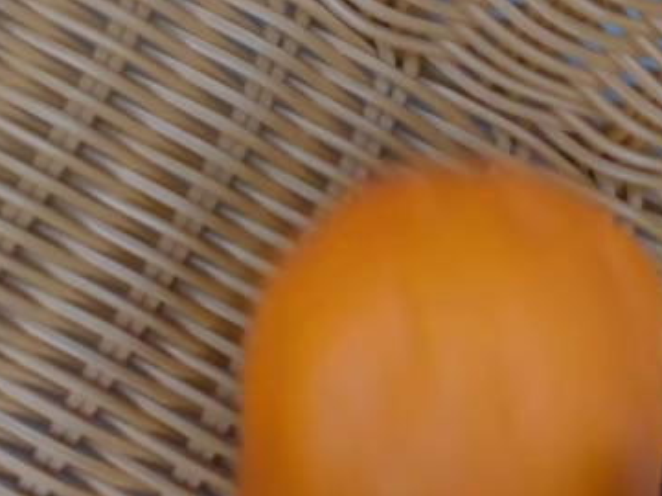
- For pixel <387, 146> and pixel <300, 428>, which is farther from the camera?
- That would be pixel <387, 146>.
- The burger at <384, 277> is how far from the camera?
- No burger in view, so I can't say.
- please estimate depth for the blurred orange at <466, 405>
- Its depth is about 13.7 cm.
